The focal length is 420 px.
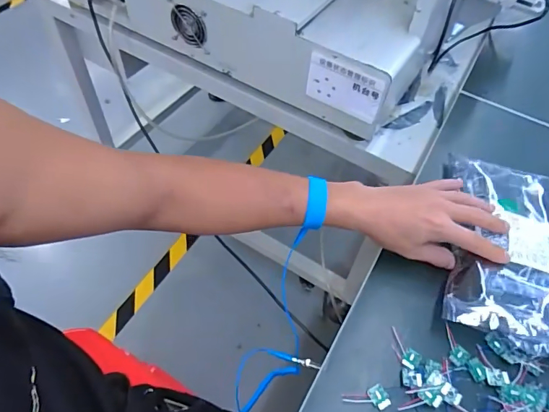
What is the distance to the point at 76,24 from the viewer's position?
92.4cm

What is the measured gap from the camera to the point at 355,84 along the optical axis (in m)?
0.612

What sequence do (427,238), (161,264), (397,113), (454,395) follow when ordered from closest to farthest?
1. (454,395)
2. (427,238)
3. (397,113)
4. (161,264)

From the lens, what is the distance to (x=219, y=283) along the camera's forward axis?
49.00 inches

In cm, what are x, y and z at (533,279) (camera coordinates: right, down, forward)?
(27.5, 7.8, 43.2)

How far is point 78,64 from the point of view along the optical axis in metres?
1.114

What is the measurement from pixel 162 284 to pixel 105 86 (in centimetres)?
58.3

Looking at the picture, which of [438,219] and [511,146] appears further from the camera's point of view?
[511,146]

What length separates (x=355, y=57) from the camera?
0.588 meters

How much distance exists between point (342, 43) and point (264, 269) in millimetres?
733

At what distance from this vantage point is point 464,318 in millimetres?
410

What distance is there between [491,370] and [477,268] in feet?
0.336

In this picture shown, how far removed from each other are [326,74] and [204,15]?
0.770 feet

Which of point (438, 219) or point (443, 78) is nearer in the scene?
point (438, 219)

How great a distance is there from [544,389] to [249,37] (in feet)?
2.002

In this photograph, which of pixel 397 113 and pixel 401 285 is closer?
pixel 401 285

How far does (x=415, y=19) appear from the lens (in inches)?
24.49

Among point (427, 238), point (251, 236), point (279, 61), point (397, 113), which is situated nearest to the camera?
point (427, 238)

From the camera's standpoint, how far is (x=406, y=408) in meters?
0.378

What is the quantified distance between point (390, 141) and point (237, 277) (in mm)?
699

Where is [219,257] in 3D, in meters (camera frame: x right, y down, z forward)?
(-0.166, 0.157, 1.277)

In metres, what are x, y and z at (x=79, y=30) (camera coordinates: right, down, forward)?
(-0.429, -0.387, 0.936)

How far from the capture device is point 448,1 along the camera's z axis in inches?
28.95
